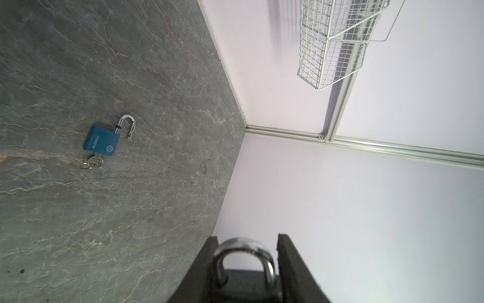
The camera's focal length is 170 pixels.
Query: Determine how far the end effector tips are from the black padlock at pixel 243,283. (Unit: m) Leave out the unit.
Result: 0.019
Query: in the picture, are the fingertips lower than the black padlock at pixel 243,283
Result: no
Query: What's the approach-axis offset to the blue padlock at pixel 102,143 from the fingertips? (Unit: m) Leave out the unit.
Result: 0.172
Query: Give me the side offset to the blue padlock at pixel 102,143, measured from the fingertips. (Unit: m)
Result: left: 0.211
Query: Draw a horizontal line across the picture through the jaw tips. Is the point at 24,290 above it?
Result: no
